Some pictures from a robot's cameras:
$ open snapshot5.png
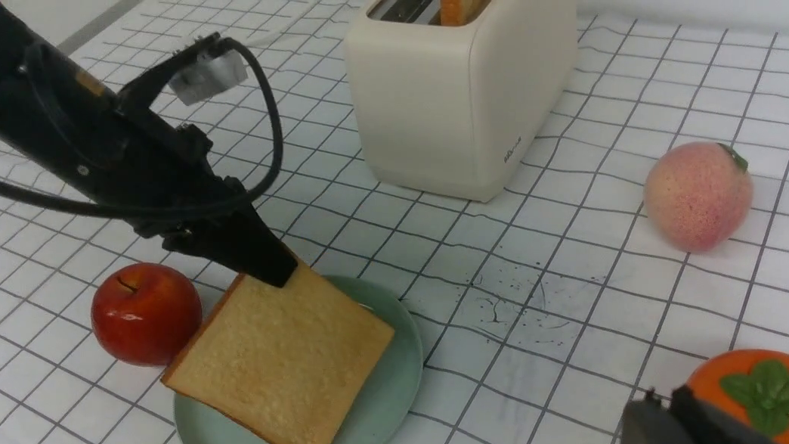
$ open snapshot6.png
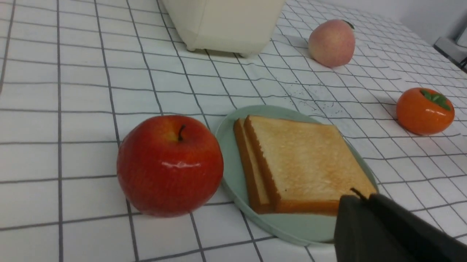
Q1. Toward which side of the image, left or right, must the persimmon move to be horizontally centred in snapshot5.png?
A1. left

